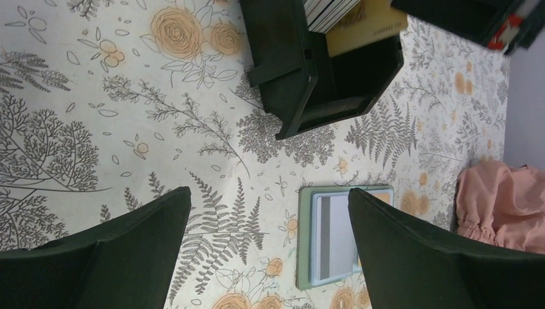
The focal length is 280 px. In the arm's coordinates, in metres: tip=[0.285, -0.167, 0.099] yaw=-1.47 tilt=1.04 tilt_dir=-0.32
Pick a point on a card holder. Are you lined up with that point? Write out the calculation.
Card holder: at (305, 238)
Spot straight below the gripper: (206, 183)
Gap right in the picture ≈ 0.105 m
Gap up in the picture ≈ -0.061 m
Picture right, in the arm's axes = (cos(yaw), sin(yaw)) = (cos(-1.47), sin(-1.47)) = (0.101, -0.995)
Picture up, in the arm's axes = (-sin(yaw), cos(yaw)) = (0.995, 0.101)
Move = gap right · picture right + gap up · picture up = 0.105 · (0.101, -0.995) + (-0.061) · (0.995, 0.101) = (-0.050, -0.111) m
New position = tip + move = (0.285, -0.167) + (-0.050, -0.111) = (0.235, -0.278) m
Distance to move = √((-0.050)² + (-0.111)²) = 0.122 m
Lined up (within 0.02 m)? 0.122 ≥ 0.02, so no
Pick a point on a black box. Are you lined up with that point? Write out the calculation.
Black box: at (289, 71)
Spot straight below the gripper: (206, 183)
Gap right in the picture ≈ 0.041 m
Gap up in the picture ≈ 0.083 m
Picture right, in the arm's axes = (cos(yaw), sin(yaw)) = (cos(-1.47), sin(-1.47)) = (0.101, -0.995)
Picture up, in the arm's axes = (-sin(yaw), cos(yaw)) = (0.995, 0.101)
Move = gap right · picture right + gap up · picture up = 0.041 · (0.101, -0.995) + 0.083 · (0.995, 0.101) = (0.087, -0.032) m
New position = tip + move = (0.285, -0.167) + (0.087, -0.032) = (0.372, -0.199) m
Distance to move = √(0.087² + (-0.032)²) = 0.093 m
Lined up (within 0.02 m)? 0.093 ≥ 0.02, so no
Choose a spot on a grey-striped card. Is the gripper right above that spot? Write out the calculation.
Grey-striped card: at (337, 238)
Spot straight below the gripper: (206, 183)
Gap right in the picture ≈ 0.144 m
Gap up in the picture ≈ -0.065 m
Picture right, in the arm's axes = (cos(yaw), sin(yaw)) = (cos(-1.47), sin(-1.47)) = (0.101, -0.995)
Picture up, in the arm's axes = (-sin(yaw), cos(yaw)) = (0.995, 0.101)
Move = gap right · picture right + gap up · picture up = 0.144 · (0.101, -0.995) + (-0.065) · (0.995, 0.101) = (-0.050, -0.150) m
New position = tip + move = (0.285, -0.167) + (-0.050, -0.150) = (0.235, -0.317) m
Distance to move = √((-0.050)² + (-0.150)²) = 0.158 m
Lined up (within 0.02 m)? 0.158 ≥ 0.02, so no
